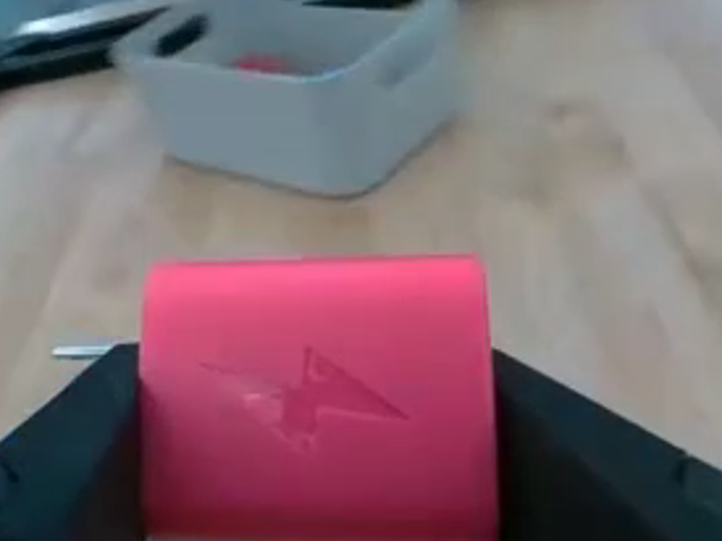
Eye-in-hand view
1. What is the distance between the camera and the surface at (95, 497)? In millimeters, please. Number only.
71
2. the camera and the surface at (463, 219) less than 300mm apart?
No.
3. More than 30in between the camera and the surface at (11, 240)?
No.
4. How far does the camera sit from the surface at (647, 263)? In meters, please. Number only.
0.422
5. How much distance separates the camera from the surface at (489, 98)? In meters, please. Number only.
0.576
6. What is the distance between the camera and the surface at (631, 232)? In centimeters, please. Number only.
44.4
